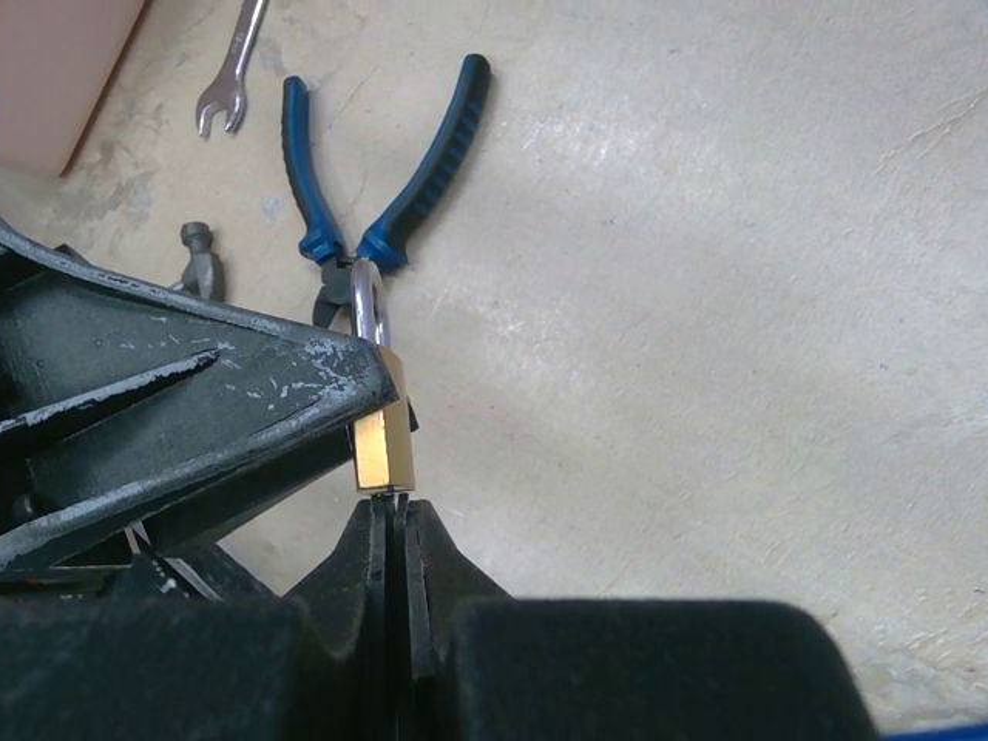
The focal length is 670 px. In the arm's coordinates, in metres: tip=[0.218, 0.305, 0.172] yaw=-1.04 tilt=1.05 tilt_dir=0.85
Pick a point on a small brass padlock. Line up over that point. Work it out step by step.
Small brass padlock: at (383, 436)
Going straight down, the gripper lands at: (577, 490)
Offset right in the picture ≈ 0.002 m
Offset up in the picture ≈ 0.014 m
Picture right, in the arm's axes = (cos(yaw), sin(yaw)) = (cos(-1.04), sin(-1.04)) = (0.506, -0.862)
Picture up, in the arm's axes = (-sin(yaw), cos(yaw)) = (0.862, 0.506)
Move = offset right * picture right + offset up * picture up = 0.002 * (0.506, -0.862) + 0.014 * (0.862, 0.506) = (0.013, 0.005) m
New position = tip + move = (0.218, 0.305) + (0.013, 0.005) = (0.231, 0.310) m
Distance to move = sqrt(0.013^2 + 0.005^2) = 0.014 m
Lined up to begin with (within 0.02 m)? 0.014 < 0.02, so yes
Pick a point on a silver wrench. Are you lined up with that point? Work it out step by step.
Silver wrench: at (224, 93)
Going straight down, the gripper lands at: (577, 490)
Offset right in the picture ≈ -0.199 m
Offset up in the picture ≈ 0.233 m
Picture right, in the arm's axes = (cos(yaw), sin(yaw)) = (cos(-1.04), sin(-1.04)) = (0.506, -0.862)
Picture up, in the arm's axes = (-sin(yaw), cos(yaw)) = (0.862, 0.506)
Move = offset right * picture right + offset up * picture up = -0.199 * (0.506, -0.862) + 0.233 * (0.862, 0.506) = (0.100, 0.289) m
New position = tip + move = (0.218, 0.305) + (0.100, 0.289) = (0.318, 0.594) m
Distance to move = sqrt(0.100^2 + 0.289^2) = 0.306 m
Lined up (within 0.02 m)? 0.306 >= 0.02, so no
